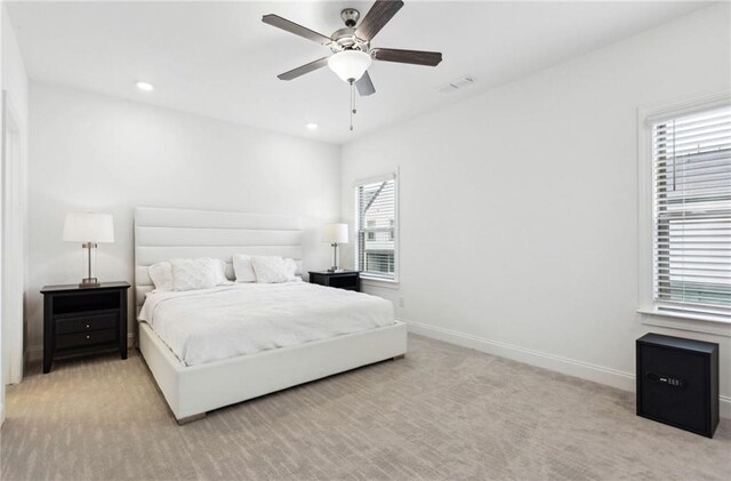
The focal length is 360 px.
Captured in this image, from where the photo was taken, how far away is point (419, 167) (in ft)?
15.1

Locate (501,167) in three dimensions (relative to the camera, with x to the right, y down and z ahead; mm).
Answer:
(1398, -749, 3721)

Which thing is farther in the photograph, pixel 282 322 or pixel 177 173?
pixel 177 173

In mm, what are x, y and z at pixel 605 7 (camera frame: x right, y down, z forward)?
(1649, -1598, 2490)

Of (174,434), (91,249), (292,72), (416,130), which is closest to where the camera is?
(174,434)

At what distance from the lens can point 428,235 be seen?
4484 mm

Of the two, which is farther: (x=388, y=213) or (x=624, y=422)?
(x=388, y=213)

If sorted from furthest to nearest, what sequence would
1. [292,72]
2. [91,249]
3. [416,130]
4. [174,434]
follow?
[416,130] > [91,249] > [292,72] > [174,434]

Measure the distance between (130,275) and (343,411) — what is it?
3086 millimetres

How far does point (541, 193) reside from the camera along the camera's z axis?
340 cm

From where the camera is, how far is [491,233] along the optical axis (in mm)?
3812

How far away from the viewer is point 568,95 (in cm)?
321

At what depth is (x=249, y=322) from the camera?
8.80ft

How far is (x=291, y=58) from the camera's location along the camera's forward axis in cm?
318

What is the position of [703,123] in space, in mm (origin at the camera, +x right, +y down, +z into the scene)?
(2382, -822, 2562)

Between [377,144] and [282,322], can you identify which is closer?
[282,322]

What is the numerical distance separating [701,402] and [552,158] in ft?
6.86

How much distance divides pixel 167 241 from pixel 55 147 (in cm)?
138

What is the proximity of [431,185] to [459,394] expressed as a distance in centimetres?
250

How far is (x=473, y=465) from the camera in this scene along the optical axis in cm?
191

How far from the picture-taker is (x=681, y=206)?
8.67ft

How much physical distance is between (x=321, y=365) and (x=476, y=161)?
2638mm

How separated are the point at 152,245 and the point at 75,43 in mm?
2008
